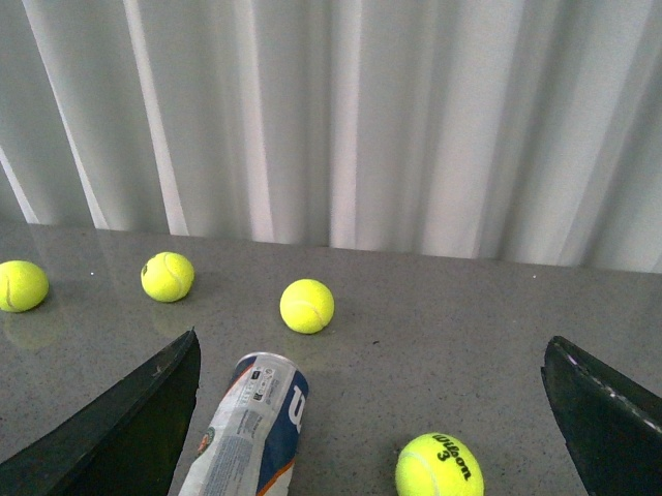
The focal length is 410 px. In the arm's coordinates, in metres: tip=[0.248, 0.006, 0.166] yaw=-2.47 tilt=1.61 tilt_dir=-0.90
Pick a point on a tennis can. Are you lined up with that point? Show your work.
Tennis can: at (246, 450)
Where the gripper would land if it went straight down: below the picture
Gap right in the picture ≈ -0.076 m
Gap up in the picture ≈ 0.125 m
Picture right, in the arm's axes = (cos(yaw), sin(yaw)) = (cos(-2.47), sin(-2.47)) = (-0.783, -0.622)
Picture up, in the arm's axes = (-sin(yaw), cos(yaw)) = (0.622, -0.783)
Move = gap right × picture right + gap up × picture up = -0.076 × (-0.783, -0.622) + 0.125 × (0.622, -0.783) = (0.137, -0.051) m
New position = tip + move = (0.248, 0.006) + (0.137, -0.051) = (0.385, -0.045) m
Distance to move = √(0.137² + (-0.051)²) = 0.146 m
Lined up (within 0.02 m)? 0.146 ≥ 0.02, so no
